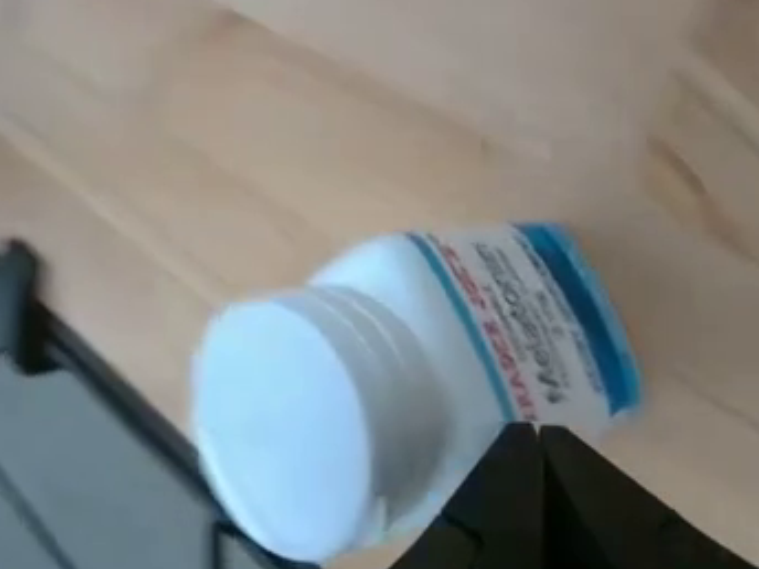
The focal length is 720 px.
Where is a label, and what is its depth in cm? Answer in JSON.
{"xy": [512, 272], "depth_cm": 14.3}
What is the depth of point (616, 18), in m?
0.148
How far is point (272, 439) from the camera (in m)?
0.125
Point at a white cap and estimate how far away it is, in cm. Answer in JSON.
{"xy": [296, 413], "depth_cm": 12.2}
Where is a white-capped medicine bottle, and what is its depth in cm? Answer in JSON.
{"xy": [449, 336], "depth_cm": 12.8}
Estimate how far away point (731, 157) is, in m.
0.140
